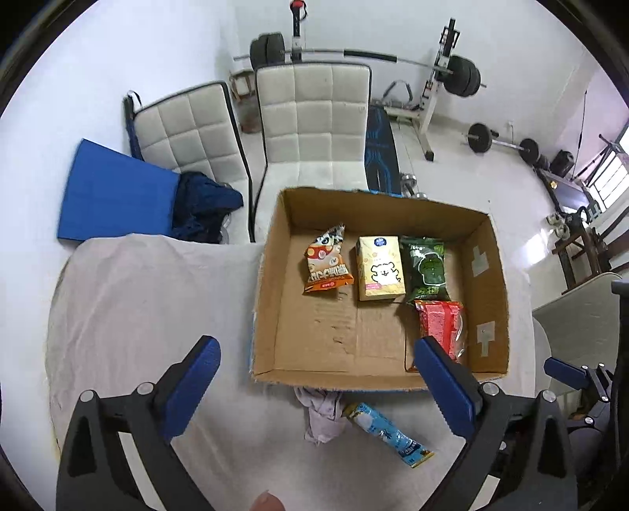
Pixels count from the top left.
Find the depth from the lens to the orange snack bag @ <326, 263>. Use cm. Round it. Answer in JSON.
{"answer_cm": 34}

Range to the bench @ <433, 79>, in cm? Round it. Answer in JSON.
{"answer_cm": 114}

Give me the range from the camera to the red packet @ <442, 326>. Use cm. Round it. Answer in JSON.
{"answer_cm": 30}

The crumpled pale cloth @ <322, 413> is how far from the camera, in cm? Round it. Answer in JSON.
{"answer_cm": 30}

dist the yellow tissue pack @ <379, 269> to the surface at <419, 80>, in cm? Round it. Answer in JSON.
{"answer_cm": 183}

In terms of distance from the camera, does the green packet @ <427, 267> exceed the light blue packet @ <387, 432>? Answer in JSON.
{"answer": true}

